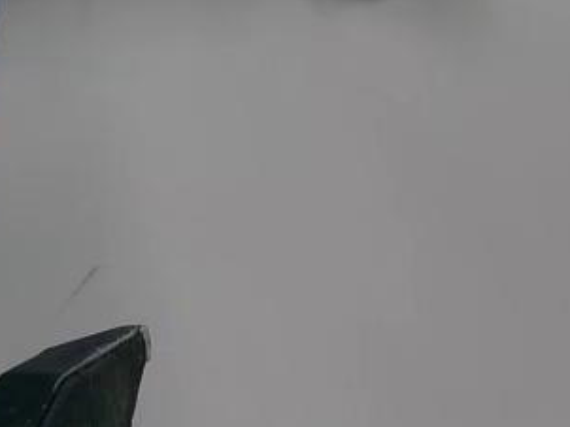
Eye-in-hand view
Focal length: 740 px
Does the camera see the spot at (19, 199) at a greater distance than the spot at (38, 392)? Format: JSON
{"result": true}
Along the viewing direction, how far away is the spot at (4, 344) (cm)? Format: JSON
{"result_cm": 29.2}
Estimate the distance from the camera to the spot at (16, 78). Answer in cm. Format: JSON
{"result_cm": 36.9}
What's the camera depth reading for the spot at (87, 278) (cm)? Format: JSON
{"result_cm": 29.2}
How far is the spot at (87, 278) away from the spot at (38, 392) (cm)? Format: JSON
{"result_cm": 22.4}
